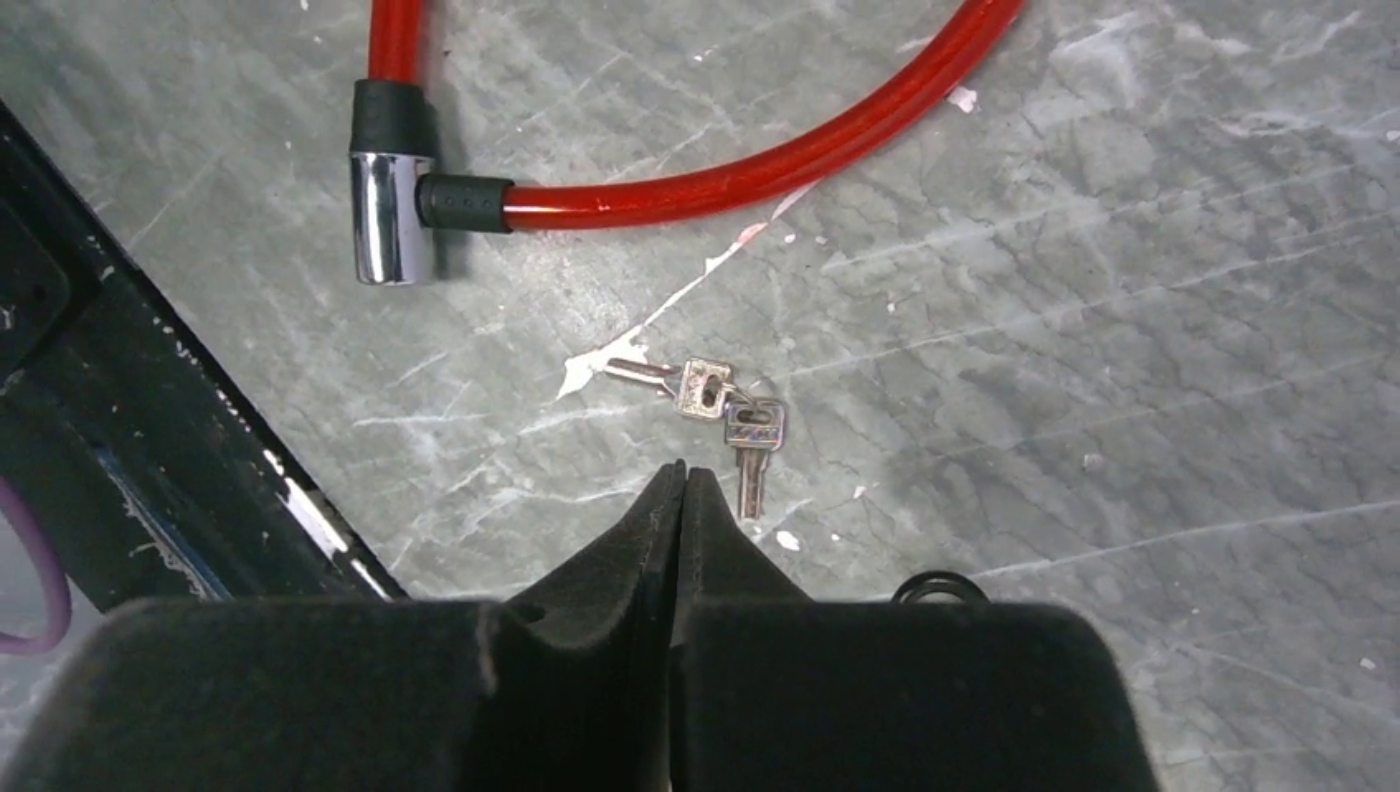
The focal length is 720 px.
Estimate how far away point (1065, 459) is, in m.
0.212
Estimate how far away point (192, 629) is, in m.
0.032
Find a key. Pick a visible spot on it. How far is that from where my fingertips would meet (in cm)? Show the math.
Where the fingertips would meet: at (685, 483), depth ≈ 14.9 cm
Key: at (755, 419), depth ≈ 22.9 cm
Forward = object depth − fingertip depth = 22.9 − 14.9 = 8.0 cm
Right of the fingertips ≈ 1.9 cm
Down from the fingertips ≈ -1.0 cm
Straight-line distance = √(forward² + right² + down²) = √(8.0² + 1.9² + (-1.0)²) = 8.3 cm
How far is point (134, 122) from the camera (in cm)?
25.1
